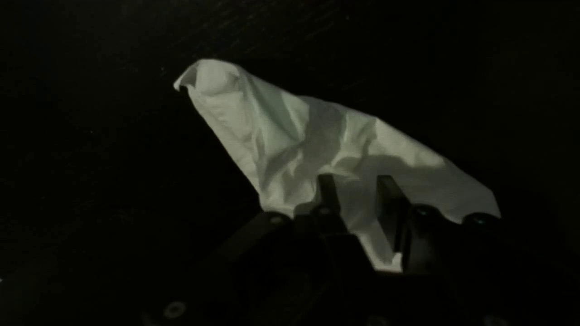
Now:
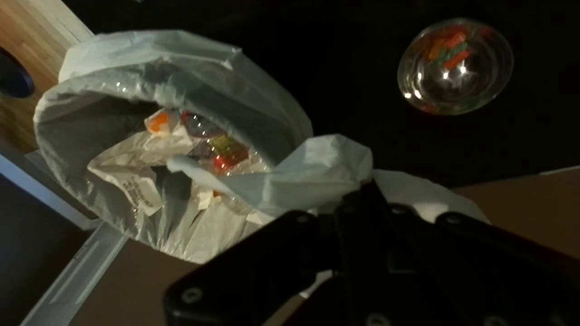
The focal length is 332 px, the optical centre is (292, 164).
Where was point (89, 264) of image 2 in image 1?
out of view
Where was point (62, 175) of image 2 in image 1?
out of view
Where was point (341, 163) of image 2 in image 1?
moved
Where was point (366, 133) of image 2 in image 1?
out of view
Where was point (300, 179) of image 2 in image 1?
moved
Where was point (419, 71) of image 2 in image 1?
out of view
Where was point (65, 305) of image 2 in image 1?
out of view
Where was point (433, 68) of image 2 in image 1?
out of view
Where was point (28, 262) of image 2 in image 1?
out of view
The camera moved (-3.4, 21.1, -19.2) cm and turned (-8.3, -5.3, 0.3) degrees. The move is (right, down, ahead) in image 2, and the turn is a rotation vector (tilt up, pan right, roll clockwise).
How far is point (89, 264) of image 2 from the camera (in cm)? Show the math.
Match in image 1: out of view, so can't triangulate
Depth by eye ≈ 256.3 cm
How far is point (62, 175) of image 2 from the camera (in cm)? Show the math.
Match in image 1: out of view, so can't triangulate
Depth by eye ≈ 35.9 cm
